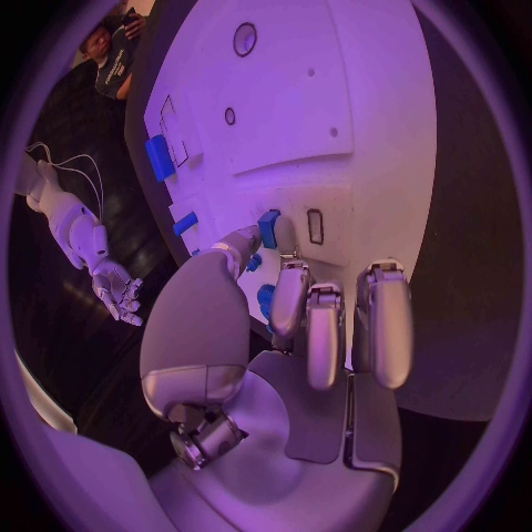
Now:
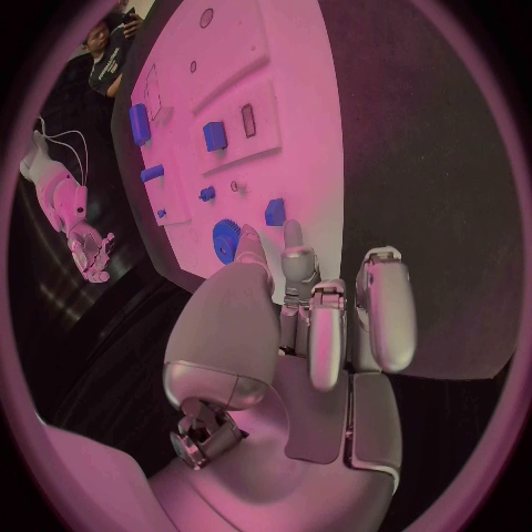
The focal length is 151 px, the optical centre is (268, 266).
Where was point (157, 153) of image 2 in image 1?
[186, 191]
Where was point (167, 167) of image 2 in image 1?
[202, 217]
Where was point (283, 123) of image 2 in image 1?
[355, 241]
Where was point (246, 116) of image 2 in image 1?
[313, 221]
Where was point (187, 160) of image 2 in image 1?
[227, 218]
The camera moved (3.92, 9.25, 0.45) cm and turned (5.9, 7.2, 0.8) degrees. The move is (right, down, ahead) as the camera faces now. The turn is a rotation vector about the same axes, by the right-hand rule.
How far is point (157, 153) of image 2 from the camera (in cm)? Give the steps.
In image 1: (186, 191)
Lens distortion: too large to triangulate
Depth by eye ≈ 20.5 cm
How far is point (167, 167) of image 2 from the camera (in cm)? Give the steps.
In image 1: (202, 217)
Lens distortion: too large to triangulate
Depth by eye ≈ 19.1 cm
